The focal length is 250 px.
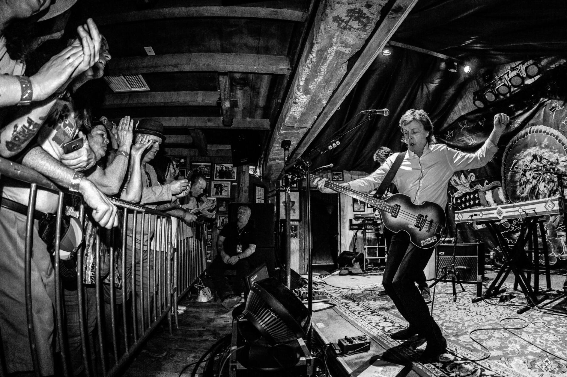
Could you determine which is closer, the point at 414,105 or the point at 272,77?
the point at 272,77

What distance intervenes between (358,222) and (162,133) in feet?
20.4

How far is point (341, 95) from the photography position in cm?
304

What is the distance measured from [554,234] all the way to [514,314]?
204cm

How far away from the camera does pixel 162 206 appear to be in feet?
10.4

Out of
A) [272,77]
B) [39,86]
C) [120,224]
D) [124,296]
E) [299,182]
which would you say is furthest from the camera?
[299,182]

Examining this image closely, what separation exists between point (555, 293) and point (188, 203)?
5540 millimetres

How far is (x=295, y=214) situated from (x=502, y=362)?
5840 millimetres

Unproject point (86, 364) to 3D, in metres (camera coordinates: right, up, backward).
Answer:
(-0.95, -0.85, -1.22)

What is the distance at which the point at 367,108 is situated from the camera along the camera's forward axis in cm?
460

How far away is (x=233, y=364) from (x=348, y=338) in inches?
41.8

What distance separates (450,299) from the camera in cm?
354

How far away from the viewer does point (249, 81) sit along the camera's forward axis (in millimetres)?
3848

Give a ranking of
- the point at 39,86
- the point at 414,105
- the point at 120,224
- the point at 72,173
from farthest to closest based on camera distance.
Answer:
1. the point at 414,105
2. the point at 120,224
3. the point at 72,173
4. the point at 39,86

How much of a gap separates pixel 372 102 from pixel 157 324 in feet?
14.8

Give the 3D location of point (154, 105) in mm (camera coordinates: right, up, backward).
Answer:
(-2109, 1369, -4166)

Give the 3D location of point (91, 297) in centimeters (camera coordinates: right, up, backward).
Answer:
(-145, -82, -191)

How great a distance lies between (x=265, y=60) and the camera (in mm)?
3044

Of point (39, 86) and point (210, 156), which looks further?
point (210, 156)

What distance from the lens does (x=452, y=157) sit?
2238 mm

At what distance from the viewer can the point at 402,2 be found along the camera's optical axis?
1.77m

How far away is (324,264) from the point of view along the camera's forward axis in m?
7.72

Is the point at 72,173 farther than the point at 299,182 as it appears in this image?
No
